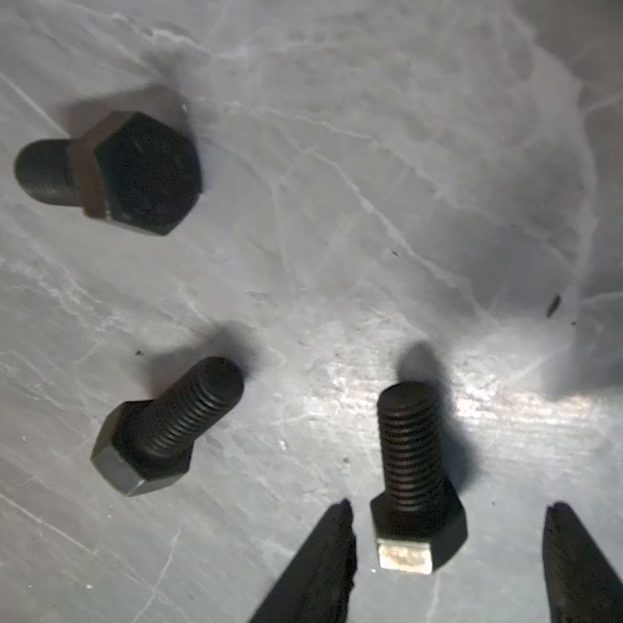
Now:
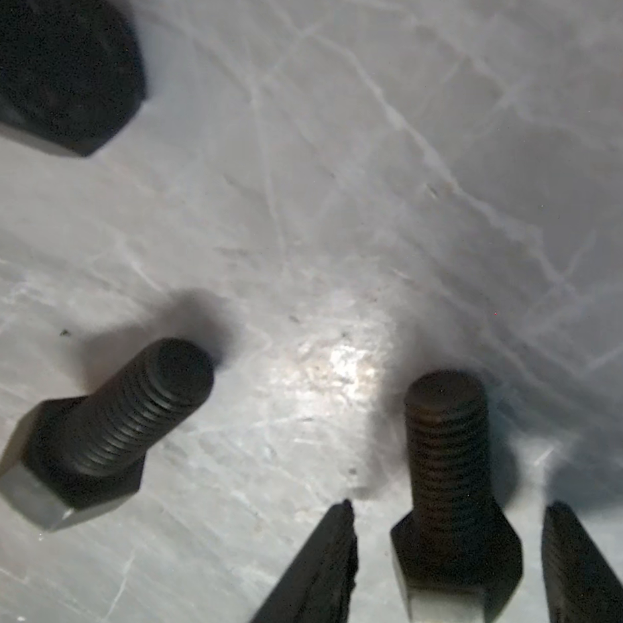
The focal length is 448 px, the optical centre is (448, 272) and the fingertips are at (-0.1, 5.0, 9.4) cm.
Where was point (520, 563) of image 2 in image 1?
[465, 527]
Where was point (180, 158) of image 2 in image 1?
[224, 230]
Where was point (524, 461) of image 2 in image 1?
[472, 452]
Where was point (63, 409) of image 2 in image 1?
[138, 407]
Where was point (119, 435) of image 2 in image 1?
[178, 426]
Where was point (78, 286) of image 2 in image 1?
[150, 319]
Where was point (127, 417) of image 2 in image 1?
[184, 413]
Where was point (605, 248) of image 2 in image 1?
[515, 292]
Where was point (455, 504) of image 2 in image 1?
[412, 479]
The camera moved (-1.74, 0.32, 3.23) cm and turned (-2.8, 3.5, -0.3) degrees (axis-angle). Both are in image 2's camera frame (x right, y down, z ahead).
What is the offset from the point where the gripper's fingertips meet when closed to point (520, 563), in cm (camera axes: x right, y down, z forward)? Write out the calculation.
In image 1: (465, 527)
Lens distortion: small
With the camera's turn undone = (465, 527) rotated by (2.8, -3.5, 0.3) degrees = (436, 499)
Shift in x = 436 − 520 = -84 px
Pixels from centre = 436 − 448 = -12 px
Depth = (focal length × move right − pixels from centre × move ahead) / shift = (448 × (-1.74) − (-12) × 3.23) / (-84) = (-779.52 − (-38.76)) / (-84) = -740.76 / (-84) = 8.8 cm
Right of the camera ≈ 1.4 cm
Down from the camera ≈ 5.4 cm
From the fingertips = (right, down, depth) − fingertips = (1.4, 5.4, 8.8) − (-0.1, 5.0, 9.4) = (1.5, 0.4, -0.6) cm
Is that point where the fingertips would close? yes
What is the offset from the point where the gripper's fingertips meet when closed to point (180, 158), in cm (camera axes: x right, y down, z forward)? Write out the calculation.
In image 1: (224, 230)
Lens distortion: small
With the camera's turn undone = (224, 230) rotated by (2.8, -3.5, 0.3) degrees = (187, 205)
Shift in y = 205 − 158 = 47 px
Pixels from centre = 205 − 272 = -67 px
Depth = (focal length × move down − pixels from centre × move ahead) / shift = (448 × 0.32 − (-67) × 3.23) / 47 = (143.36 − (-216.41)) / 47 = 359.77 / 47 = 7.7 cm
Right of the camera = (x − centre x) × depth / focal length = (180 − 448) × 7.7 / 448 = -4.6 cm
Down from the camera = (y − centre y) × depth / focal length = (158 − 272) × 7.7 / 448 = -2.0 cm
From the fingertips = (right, down, depth) − fingertips = (-4.6, -2.0, 7.7) − (-0.1, 5.0, 9.4) = (-4.5, -7.0, -1.7) cm
Is that point where the fingertips would close? no
